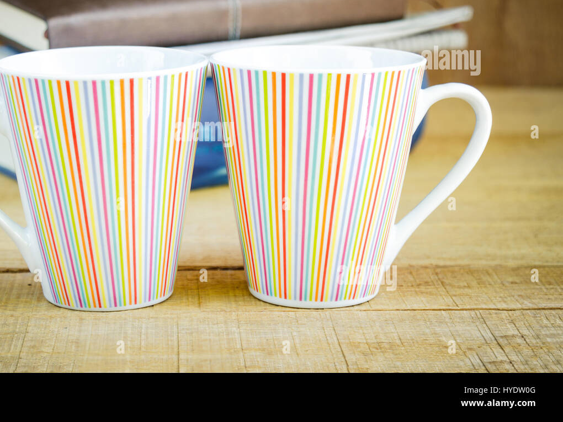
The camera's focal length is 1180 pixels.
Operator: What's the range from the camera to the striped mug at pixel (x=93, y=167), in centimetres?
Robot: 45cm.
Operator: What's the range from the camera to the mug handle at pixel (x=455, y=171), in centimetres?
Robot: 48cm.
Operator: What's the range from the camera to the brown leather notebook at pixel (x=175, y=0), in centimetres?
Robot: 62cm.
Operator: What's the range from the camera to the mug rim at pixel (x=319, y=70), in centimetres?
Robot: 44cm.
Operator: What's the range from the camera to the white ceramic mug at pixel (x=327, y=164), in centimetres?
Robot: 45cm.
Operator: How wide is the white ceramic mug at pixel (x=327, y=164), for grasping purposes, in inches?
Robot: That'd be about 4in.
